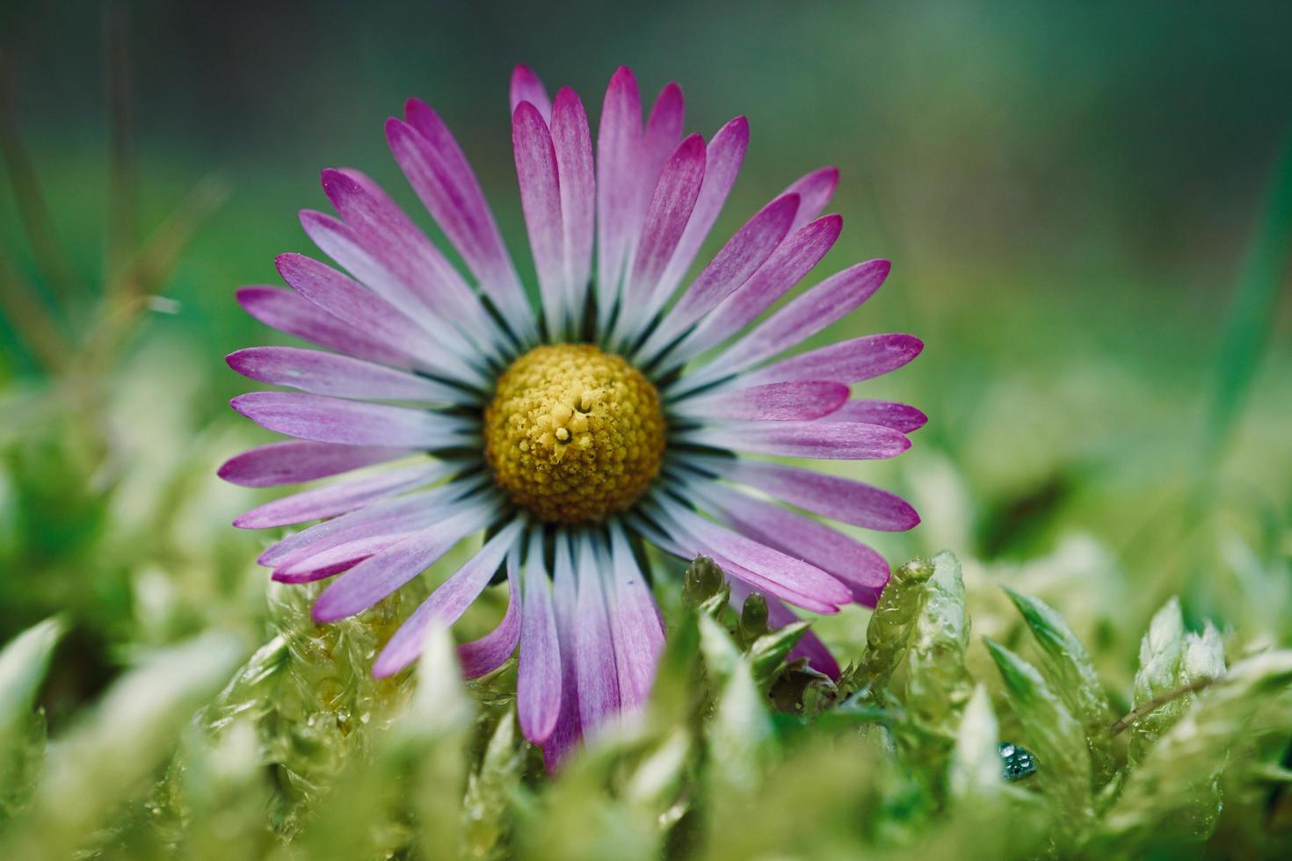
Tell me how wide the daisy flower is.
about 2.2 centimetres

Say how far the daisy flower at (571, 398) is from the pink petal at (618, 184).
about 0.7 centimetres

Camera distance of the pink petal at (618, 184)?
about 4.4 centimetres

